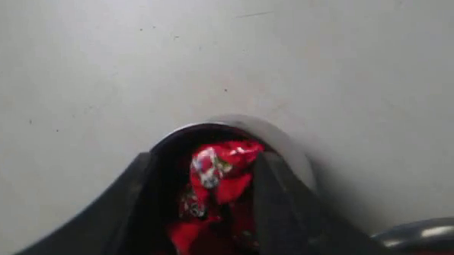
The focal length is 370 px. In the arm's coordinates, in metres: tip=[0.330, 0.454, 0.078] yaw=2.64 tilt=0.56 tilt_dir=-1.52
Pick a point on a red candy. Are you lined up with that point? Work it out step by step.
Red candy: pixel (222, 167)
Going straight down, the gripper lands at: (223, 171)
Gap right in the image ≈ 0.000 m
Gap up in the image ≈ 0.001 m
Image right, in the arm's axes = (cos(yaw), sin(yaw)) = (cos(2.64), sin(2.64)) = (-0.877, 0.481)
Image up, in the arm's axes = (-sin(yaw), cos(yaw)) = (-0.481, -0.877)
Move = gap right × image right + gap up × image up = 0.000 × (-0.877, 0.481) + 0.001 × (-0.481, -0.877) = (0.000, -0.001) m
Goal = tip + move = (0.330, 0.454) + (0.000, -0.001) = (0.330, 0.453) m
Length of the move = √(0.000² + (-0.001)²) = 0.001 m
Lined up (within 0.02 m)? 0.001 < 0.02, so yes
